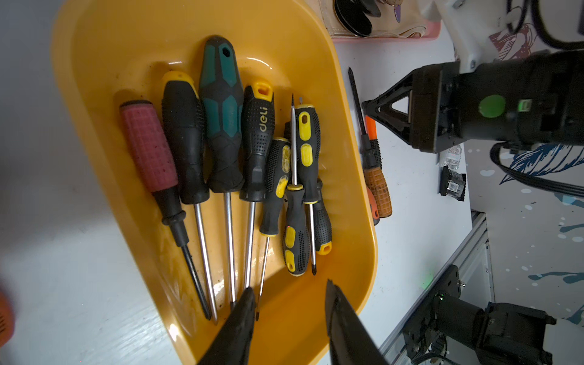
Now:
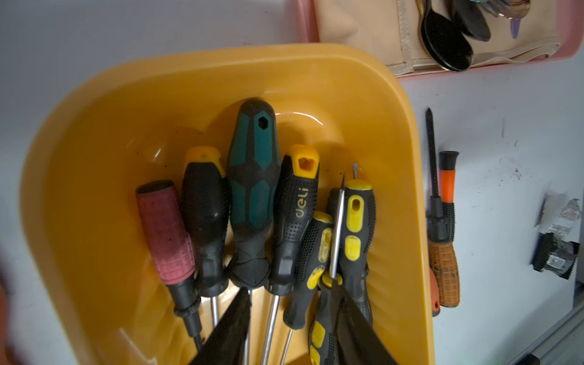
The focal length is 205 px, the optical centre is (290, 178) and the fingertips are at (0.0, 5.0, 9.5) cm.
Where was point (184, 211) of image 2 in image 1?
[165, 125]
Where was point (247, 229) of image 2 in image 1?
[222, 138]
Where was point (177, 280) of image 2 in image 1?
[165, 186]
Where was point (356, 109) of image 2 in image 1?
[294, 47]
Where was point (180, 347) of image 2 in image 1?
[171, 259]
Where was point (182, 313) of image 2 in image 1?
[170, 220]
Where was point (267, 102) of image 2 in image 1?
[227, 39]
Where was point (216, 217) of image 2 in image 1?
[195, 128]
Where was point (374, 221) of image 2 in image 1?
[319, 132]
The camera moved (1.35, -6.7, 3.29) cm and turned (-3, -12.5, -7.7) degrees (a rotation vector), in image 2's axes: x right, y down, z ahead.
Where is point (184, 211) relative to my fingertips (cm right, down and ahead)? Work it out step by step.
Same point in image 1: (165, 125)
Lens distortion: small
Without the rotation = (165, 125) rotated by (3, 12.5, 7.7) degrees = (226, 107)
Shift in y = 107 - 211 = -104 px
Pixels from centre = 107 - 178 = -71 px
Depth = (focal length * move down - pixels from centre * move ahead) / shift = (205 * (-6.7) - (-71) * 3.29) / (-104) = (-1373.5 - (-233.59)) / (-104) = -1139.91 / (-104) = 11.0 cm
Right of the camera: about -5.7 cm
Down from the camera: about 1.6 cm
From the fingertips = (right, down, depth) - fingertips = (-5.7, 1.6, 11.0) - (0.0, 5.0, 9.5) = (-5.7, -3.4, 1.5) cm
Between the fingers? no
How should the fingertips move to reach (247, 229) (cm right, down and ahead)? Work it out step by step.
Same point in image 1: (222, 138)
Lens distortion: small
Without the rotation = (222, 138) rotated by (3, 12.5, 7.7) degrees = (275, 123)
Shift in y = 123 - 229 = -106 px
Pixels from centre = 123 - 178 = -55 px
Depth = (focal length * move down - pixels from centre * move ahead) / shift = (205 * (-6.7) - (-55) * 3.29) / (-106) = (-1373.5 - (-180.95)) / (-106) = -1192.55 / (-106) = 11.3 cm
Right of the camera: about -2.3 cm
Down from the camera: about 2.6 cm
From the fingertips = (right, down, depth) - fingertips = (-2.3, 2.6, 11.3) - (0.0, 5.0, 9.5) = (-2.3, -2.4, 1.8) cm
Between the fingers? no
